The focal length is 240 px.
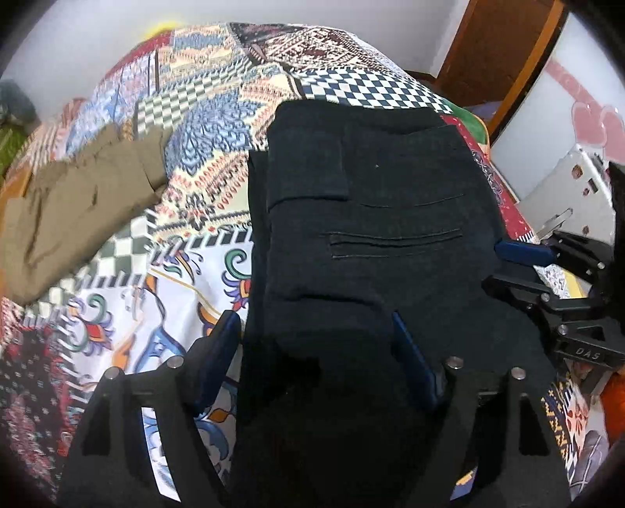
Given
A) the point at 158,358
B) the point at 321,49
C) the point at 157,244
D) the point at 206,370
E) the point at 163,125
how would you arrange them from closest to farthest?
the point at 206,370 → the point at 158,358 → the point at 157,244 → the point at 163,125 → the point at 321,49

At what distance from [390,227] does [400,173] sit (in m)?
0.048

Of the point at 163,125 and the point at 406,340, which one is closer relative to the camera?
the point at 406,340

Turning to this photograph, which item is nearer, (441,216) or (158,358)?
(158,358)

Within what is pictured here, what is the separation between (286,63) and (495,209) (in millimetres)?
322

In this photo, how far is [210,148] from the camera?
0.171m

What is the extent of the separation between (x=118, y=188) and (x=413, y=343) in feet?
0.807

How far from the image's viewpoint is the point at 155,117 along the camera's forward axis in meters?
0.271

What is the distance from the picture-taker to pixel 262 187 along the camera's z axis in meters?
0.162

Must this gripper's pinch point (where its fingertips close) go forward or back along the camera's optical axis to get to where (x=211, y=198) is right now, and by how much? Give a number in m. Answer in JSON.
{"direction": "forward", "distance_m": 0.030}

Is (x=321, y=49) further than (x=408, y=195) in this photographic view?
Yes

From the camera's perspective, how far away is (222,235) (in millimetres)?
155

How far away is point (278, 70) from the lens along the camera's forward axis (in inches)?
9.20

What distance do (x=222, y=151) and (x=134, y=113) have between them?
0.277 metres

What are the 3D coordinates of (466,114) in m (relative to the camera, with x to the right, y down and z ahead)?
(0.271, -0.244, 0.308)

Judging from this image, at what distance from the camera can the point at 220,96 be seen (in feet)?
0.687

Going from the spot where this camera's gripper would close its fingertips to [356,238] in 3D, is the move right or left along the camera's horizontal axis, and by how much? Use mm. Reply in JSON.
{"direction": "right", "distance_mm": 25}

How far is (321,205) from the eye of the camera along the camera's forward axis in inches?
5.52

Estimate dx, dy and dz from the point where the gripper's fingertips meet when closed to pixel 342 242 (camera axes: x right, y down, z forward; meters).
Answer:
(0.017, -0.040, 0.004)

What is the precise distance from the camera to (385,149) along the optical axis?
0.166m

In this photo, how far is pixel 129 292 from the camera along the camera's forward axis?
0.454ft

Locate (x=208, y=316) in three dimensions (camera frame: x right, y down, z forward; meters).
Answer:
(-0.061, 0.037, 0.128)

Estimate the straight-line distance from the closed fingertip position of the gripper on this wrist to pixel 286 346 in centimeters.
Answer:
3.0

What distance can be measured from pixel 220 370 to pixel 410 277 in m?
0.114

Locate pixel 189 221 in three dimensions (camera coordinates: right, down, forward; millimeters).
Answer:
(-87, -22, 152)

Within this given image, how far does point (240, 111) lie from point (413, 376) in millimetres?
239

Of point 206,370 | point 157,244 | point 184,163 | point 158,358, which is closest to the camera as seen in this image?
point 206,370
